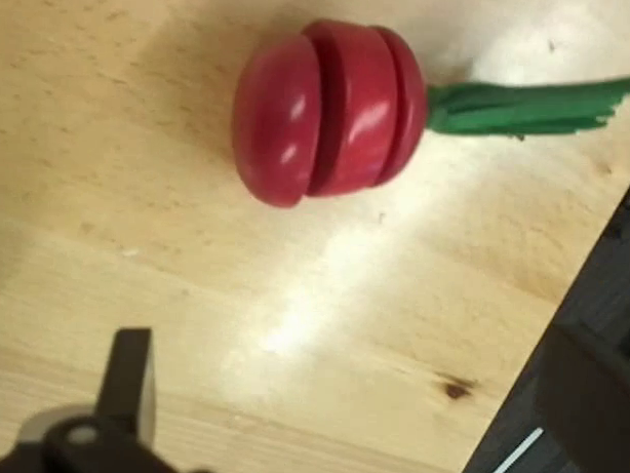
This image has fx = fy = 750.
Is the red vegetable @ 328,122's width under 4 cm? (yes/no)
No.

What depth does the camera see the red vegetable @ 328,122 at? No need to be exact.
About 21 cm.

